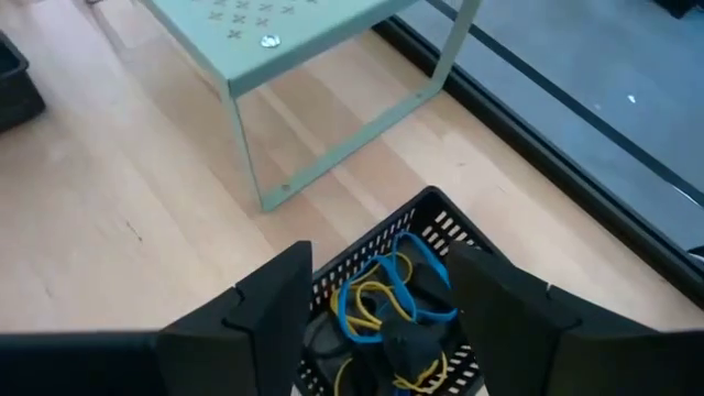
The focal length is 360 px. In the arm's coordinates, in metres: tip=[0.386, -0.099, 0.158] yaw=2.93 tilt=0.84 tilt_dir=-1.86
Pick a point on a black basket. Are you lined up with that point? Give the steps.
Black basket: pixel (429, 216)
Going straight down, the gripper lands at: (347, 322)
Error right in the image ≈ 0.062 m
Error up in the image ≈ 0.079 m
Image right, in the arm's axes = (cos(yaw), sin(yaw)) = (cos(2.93), sin(2.93)) = (-0.978, 0.210)
Image up, in the arm's axes = (-sin(yaw), cos(yaw)) = (-0.210, -0.978)
Move = error right × image right + error up × image up = 0.062 × (-0.978, 0.210) + 0.079 × (-0.210, -0.978) = (-0.077, -0.064) m
Goal = tip + move = (0.386, -0.099) + (-0.077, -0.064) = (0.309, -0.163) m
Distance to move = √((-0.077)² + (-0.064)²) = 0.100 m
Lined up (within 0.02 m)? 0.100 ≥ 0.02, so no
